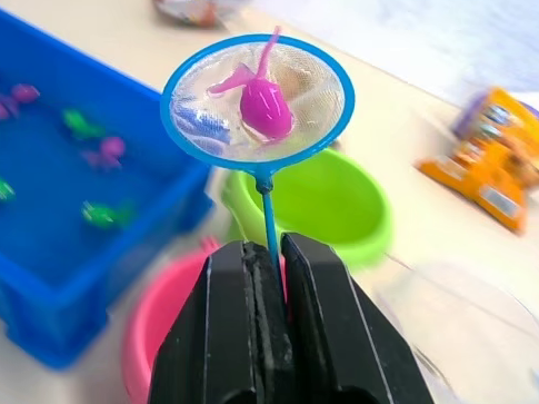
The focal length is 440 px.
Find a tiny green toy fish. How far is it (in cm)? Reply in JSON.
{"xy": [83, 130], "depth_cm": 38.1}
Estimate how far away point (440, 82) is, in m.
0.73
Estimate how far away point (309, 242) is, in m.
0.08
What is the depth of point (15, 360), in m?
0.26
